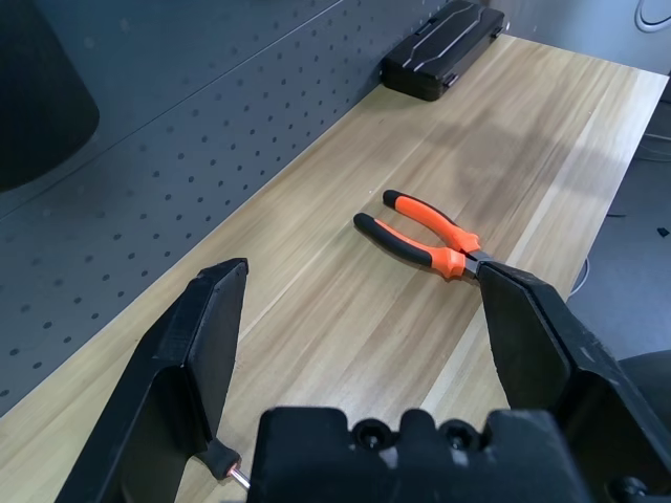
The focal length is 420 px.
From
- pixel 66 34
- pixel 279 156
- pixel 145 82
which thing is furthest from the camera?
pixel 279 156

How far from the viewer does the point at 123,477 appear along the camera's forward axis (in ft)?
0.211

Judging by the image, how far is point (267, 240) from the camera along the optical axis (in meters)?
0.369

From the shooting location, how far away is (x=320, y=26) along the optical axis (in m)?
0.377

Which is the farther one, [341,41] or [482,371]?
[341,41]

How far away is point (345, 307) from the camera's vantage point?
0.325 metres

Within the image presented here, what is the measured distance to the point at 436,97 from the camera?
48.4 cm

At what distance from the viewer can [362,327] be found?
1.030 feet

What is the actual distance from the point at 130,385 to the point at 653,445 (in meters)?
0.088

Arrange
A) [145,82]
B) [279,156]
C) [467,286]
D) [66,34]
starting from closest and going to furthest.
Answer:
[66,34] → [145,82] → [467,286] → [279,156]

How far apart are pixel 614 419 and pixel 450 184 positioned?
1.144 ft

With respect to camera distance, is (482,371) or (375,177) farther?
(375,177)

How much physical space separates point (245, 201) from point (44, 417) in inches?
9.06

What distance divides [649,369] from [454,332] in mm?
201

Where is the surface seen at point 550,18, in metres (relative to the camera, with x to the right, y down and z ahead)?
(0.444, -0.476, 0.838)

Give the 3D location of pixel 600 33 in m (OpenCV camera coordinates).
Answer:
(0.526, -0.431, 0.809)

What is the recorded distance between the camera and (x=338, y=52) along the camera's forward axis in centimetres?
41.5

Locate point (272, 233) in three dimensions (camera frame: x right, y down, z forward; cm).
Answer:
(-5.5, -1.7, 37.4)

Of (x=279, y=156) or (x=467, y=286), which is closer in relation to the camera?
(x=467, y=286)

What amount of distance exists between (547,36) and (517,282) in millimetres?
975

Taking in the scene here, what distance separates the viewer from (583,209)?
14.69 inches

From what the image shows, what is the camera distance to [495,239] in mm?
358

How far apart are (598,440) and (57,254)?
11.80 inches
